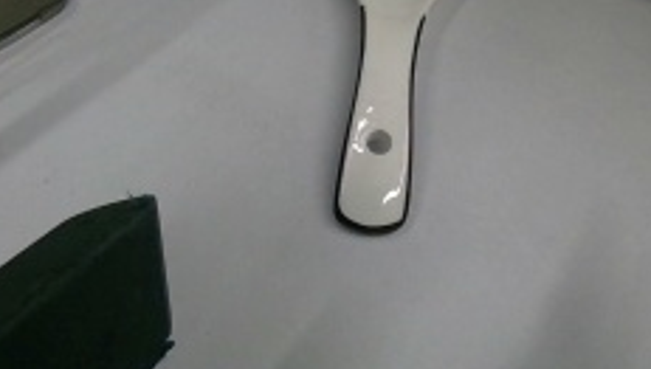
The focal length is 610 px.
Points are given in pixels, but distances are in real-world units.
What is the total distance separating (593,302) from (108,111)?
0.422 feet

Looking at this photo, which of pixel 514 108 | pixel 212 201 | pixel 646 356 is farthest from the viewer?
pixel 514 108

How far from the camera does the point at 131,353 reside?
77 millimetres

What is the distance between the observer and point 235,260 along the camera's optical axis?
0.458 ft

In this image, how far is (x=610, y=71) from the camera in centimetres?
17.9

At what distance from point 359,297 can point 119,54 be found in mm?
97

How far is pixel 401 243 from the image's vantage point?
143 mm

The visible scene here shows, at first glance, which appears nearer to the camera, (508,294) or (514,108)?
(508,294)

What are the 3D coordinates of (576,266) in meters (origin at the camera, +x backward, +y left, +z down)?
(-0.139, -0.060, 0.020)

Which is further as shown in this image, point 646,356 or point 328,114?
point 328,114

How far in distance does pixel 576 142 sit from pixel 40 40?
15.0 centimetres

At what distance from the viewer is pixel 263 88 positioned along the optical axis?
17.1cm

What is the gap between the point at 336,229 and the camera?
0.14 m

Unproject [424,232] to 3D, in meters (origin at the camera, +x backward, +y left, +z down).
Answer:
(-0.144, -0.024, 0.011)

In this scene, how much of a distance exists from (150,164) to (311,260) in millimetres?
47

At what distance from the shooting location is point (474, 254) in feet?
0.46

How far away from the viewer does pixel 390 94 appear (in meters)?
0.15

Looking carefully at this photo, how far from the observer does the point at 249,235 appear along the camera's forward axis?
0.14m

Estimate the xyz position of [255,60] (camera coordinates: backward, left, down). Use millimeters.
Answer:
(-177, 19, -35)

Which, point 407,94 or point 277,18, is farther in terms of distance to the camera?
point 277,18

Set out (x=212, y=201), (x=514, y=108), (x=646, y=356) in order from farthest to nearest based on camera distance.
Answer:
(x=514, y=108) → (x=212, y=201) → (x=646, y=356)

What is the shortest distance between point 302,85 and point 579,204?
81 mm

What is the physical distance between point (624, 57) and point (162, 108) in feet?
0.46
